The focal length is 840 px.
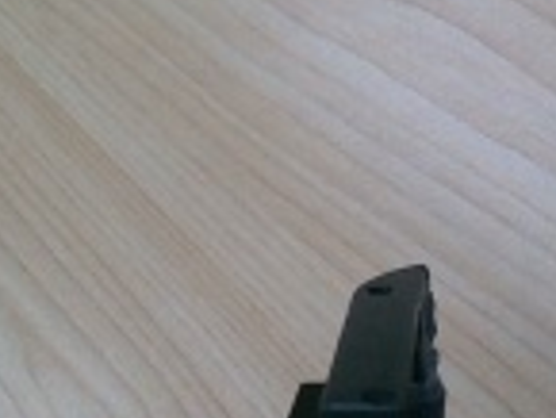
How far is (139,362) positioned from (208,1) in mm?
92

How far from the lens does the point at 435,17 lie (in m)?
0.20

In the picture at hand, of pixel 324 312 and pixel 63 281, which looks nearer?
pixel 324 312

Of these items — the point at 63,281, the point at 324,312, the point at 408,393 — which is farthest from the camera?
the point at 63,281

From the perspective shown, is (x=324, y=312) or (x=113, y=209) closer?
(x=324, y=312)

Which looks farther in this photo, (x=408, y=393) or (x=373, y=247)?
(x=373, y=247)

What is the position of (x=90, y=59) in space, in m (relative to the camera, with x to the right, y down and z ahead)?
(-0.043, -0.036, 0.219)

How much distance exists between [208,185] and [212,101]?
0.02 metres

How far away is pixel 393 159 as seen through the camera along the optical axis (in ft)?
0.60

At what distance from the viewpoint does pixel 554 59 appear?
0.18m

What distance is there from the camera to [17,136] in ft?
0.70

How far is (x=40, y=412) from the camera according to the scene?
0.589 feet

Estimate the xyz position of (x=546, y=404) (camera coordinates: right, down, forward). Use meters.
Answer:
(0.050, 0.037, 0.150)

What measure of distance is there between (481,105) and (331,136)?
34 mm

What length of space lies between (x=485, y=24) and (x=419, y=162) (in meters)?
0.04

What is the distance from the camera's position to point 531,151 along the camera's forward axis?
0.17 m

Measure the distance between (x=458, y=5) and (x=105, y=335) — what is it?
10.8cm

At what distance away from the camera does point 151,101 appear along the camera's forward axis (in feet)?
0.68

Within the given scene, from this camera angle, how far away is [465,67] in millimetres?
188

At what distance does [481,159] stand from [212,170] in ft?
0.20

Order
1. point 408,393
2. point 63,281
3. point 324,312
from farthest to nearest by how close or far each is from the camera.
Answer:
point 63,281
point 324,312
point 408,393

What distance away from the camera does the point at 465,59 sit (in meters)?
0.19

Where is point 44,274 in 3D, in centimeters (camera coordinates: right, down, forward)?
(-4.9, 1.5, 19.5)
